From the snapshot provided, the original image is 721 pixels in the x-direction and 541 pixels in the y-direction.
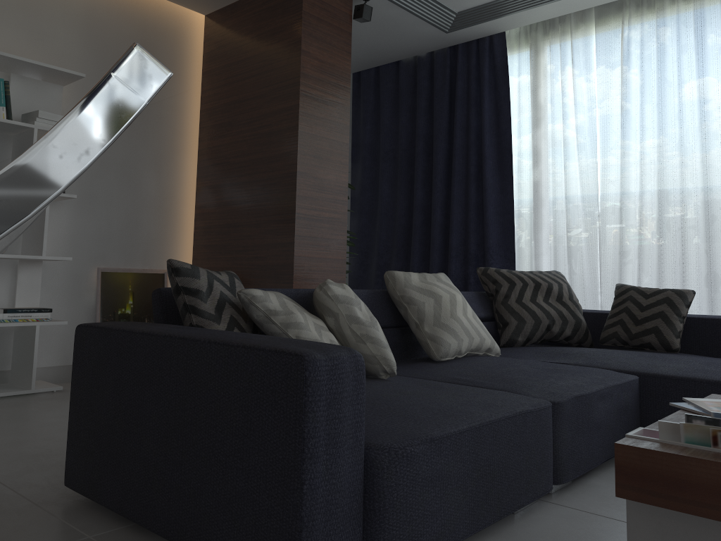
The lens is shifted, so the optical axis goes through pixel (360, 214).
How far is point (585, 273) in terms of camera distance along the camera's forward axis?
4.25 metres

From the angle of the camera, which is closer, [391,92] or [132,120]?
[132,120]

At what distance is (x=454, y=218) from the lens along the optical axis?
190 inches

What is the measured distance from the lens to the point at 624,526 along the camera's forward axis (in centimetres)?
168

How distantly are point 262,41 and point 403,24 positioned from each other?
1.15m

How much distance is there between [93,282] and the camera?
394cm

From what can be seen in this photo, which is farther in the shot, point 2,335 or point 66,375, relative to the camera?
point 66,375

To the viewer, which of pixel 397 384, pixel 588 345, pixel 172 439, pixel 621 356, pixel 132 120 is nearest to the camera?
pixel 132 120

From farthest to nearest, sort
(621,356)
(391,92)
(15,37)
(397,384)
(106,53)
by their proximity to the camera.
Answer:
1. (391,92)
2. (106,53)
3. (15,37)
4. (621,356)
5. (397,384)

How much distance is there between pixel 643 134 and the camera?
4061 mm

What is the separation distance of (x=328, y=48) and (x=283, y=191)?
987mm

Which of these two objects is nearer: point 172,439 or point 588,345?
point 172,439

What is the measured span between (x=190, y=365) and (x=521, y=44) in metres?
4.00

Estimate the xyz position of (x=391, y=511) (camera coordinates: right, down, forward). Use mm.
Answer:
(65, 616, 1292)

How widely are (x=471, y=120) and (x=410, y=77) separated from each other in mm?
767

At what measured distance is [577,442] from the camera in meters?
2.00

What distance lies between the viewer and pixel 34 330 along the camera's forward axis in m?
3.38

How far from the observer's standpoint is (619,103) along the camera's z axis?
13.9 feet

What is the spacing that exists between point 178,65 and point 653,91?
3.28 m

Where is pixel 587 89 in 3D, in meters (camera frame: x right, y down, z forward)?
(1.58, -0.87, 4.33)

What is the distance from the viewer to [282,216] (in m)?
3.76

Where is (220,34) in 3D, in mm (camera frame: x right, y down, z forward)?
(-985, -1273, 4382)

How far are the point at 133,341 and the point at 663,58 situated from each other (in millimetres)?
3724
